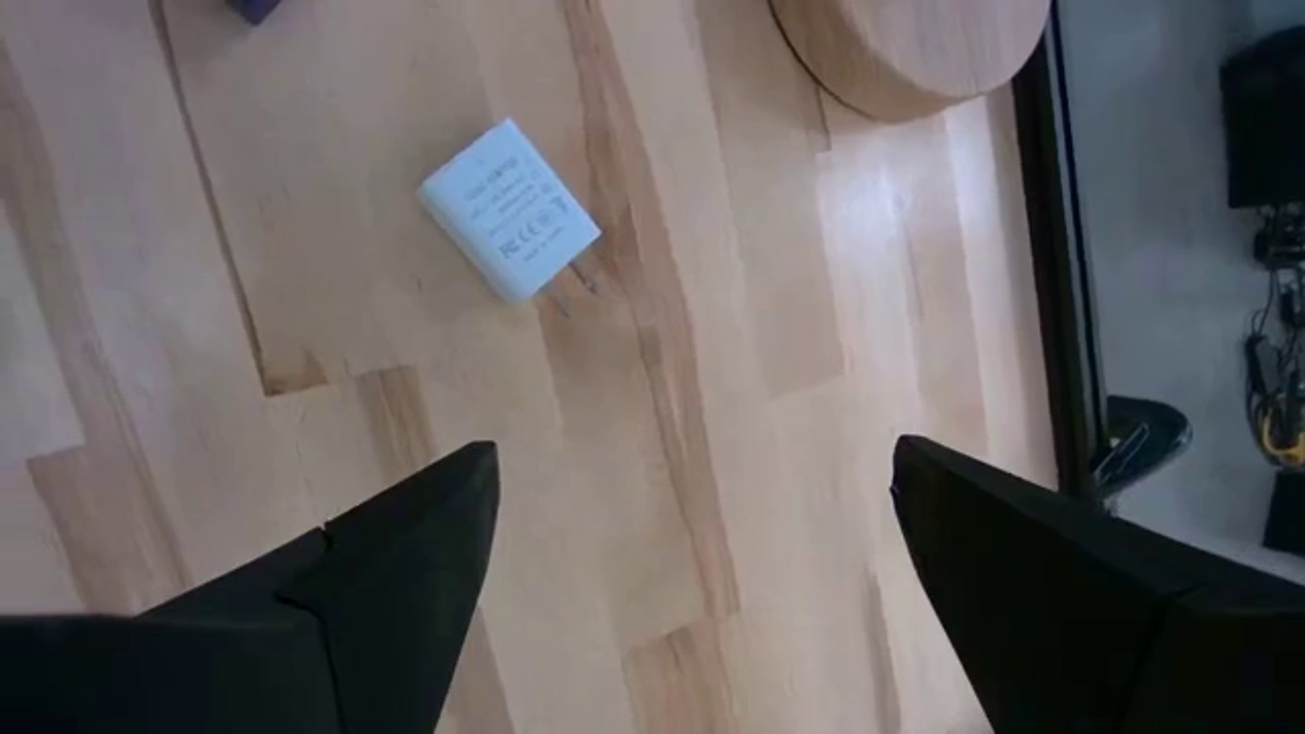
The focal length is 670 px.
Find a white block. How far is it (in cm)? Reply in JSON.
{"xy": [510, 211], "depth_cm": 20.4}
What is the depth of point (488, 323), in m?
0.23
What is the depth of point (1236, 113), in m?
2.12
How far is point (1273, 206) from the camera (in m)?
2.17
